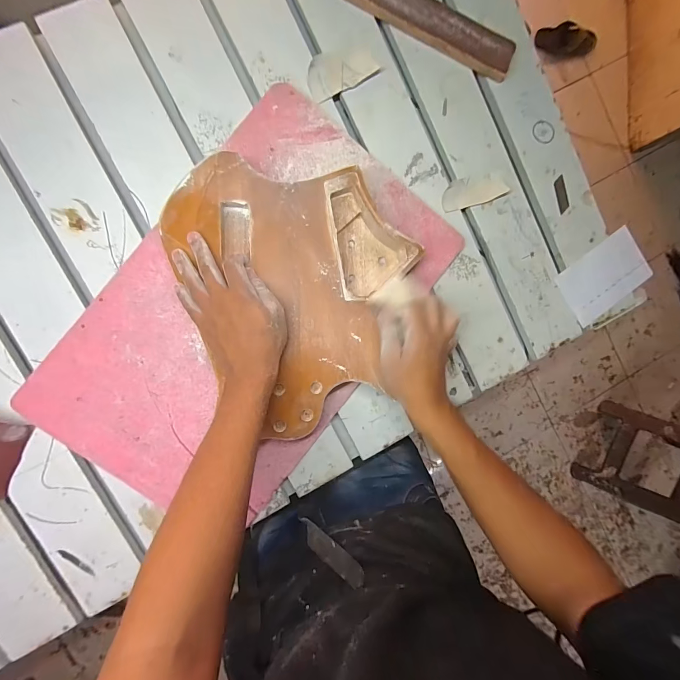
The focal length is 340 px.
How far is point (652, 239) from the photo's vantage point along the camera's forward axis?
147.6 cm

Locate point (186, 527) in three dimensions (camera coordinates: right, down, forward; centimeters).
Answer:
(-11.5, 14.1, 25.6)

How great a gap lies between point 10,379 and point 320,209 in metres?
0.440

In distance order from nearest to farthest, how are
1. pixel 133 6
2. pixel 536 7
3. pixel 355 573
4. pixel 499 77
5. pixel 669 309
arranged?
1. pixel 355 573
2. pixel 133 6
3. pixel 499 77
4. pixel 536 7
5. pixel 669 309

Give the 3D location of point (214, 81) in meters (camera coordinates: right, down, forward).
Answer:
(-0.164, -0.338, 0.446)

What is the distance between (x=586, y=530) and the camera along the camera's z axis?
142.5 cm

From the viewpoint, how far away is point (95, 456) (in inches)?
17.31

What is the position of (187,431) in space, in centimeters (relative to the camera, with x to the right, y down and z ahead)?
(-20.2, 12.2, 45.2)

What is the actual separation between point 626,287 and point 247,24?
667 mm

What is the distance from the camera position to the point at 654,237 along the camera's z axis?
1474 millimetres

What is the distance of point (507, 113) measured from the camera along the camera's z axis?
1.655 feet

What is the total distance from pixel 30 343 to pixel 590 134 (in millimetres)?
1883

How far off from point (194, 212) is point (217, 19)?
0.269m

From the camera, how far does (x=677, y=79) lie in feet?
3.935

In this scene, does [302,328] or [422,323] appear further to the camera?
[302,328]

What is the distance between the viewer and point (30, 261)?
42.6 cm

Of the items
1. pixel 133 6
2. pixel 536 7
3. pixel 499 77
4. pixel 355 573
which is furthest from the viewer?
pixel 536 7

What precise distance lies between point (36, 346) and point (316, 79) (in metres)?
0.503

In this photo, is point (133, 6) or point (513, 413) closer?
point (133, 6)

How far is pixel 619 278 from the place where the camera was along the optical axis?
538 mm

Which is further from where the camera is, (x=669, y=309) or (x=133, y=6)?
(x=669, y=309)

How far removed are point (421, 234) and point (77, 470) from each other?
0.560 metres

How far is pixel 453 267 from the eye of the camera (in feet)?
1.644
